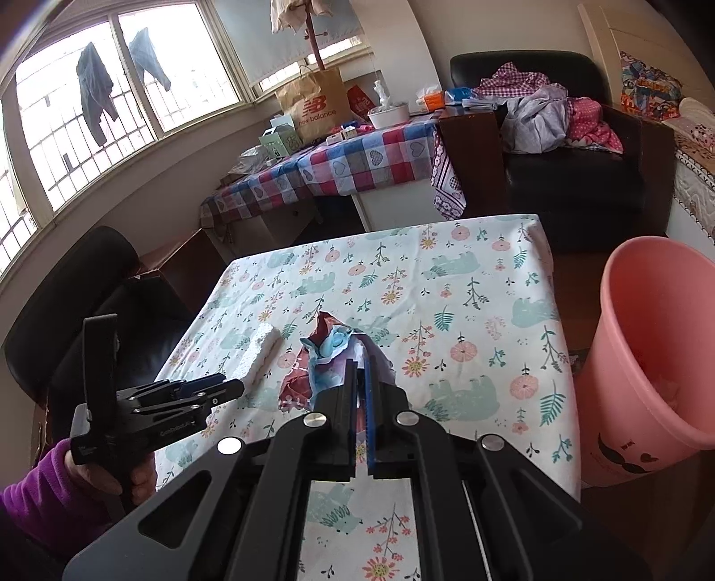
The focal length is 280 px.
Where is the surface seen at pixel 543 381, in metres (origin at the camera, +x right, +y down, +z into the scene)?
(0.134, 0.063, 0.160)

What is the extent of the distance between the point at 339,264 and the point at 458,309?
0.602 feet

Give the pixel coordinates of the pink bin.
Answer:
(644, 340)

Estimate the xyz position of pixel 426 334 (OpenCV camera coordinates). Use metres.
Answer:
(0.062, 0.036, 0.244)

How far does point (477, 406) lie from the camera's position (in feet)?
0.576

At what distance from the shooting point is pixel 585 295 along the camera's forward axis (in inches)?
26.58

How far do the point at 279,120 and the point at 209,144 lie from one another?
487mm

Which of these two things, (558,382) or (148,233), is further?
(148,233)

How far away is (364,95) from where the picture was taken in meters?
1.300

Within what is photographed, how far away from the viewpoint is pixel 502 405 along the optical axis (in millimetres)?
167

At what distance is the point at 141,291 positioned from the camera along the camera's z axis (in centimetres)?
72.5

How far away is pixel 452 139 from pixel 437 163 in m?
0.102

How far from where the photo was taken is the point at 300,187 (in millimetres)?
1081

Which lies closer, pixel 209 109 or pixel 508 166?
pixel 508 166

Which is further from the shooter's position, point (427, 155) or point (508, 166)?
point (427, 155)

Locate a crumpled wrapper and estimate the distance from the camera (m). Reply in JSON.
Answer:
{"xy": [329, 360], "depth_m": 0.156}

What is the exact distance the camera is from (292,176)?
1045 millimetres

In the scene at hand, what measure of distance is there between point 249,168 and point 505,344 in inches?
57.58

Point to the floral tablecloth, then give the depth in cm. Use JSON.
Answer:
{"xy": [469, 322], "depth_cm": 23.4}

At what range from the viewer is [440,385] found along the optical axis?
201 millimetres
